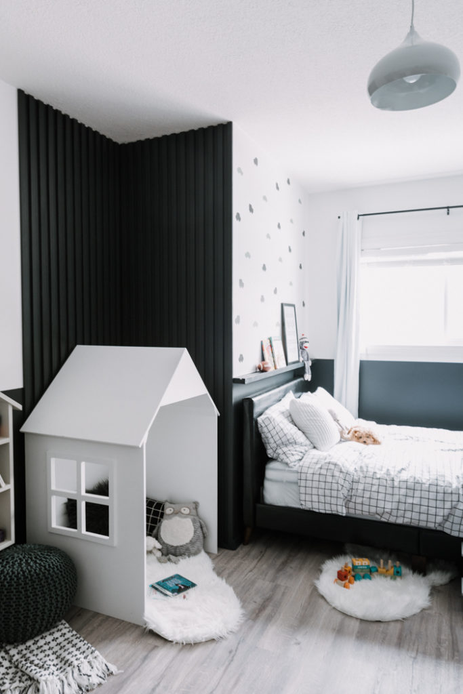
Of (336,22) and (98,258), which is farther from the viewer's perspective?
(98,258)

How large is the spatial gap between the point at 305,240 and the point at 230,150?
1702 mm

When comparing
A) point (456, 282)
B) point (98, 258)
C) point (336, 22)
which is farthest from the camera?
point (456, 282)

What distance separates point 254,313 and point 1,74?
1.95 metres

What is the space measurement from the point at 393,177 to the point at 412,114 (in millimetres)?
1268

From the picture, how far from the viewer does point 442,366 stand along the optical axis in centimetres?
401

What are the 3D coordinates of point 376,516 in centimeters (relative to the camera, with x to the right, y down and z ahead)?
(80, 94, 263)

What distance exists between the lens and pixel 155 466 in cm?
306

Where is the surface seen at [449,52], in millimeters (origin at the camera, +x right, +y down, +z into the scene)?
(636, -861, 1395)

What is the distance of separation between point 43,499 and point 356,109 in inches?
108

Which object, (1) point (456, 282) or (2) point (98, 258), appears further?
(1) point (456, 282)

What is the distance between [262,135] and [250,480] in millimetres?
2235

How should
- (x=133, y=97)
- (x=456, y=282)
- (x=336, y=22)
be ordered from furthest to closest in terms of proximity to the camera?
(x=456, y=282) → (x=133, y=97) → (x=336, y=22)

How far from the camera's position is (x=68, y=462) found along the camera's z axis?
9.11 feet

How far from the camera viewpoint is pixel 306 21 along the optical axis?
1.93 meters

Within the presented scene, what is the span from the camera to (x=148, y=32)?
1.99m

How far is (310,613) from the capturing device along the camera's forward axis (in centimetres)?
228

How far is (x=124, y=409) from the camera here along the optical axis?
2330 mm

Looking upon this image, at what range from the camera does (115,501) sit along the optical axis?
7.29 ft

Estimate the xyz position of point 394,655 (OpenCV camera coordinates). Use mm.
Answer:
(676, 1283, 1982)

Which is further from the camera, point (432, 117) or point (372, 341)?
point (372, 341)

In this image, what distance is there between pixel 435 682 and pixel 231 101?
113 inches

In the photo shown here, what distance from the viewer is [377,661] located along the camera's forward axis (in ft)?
6.40
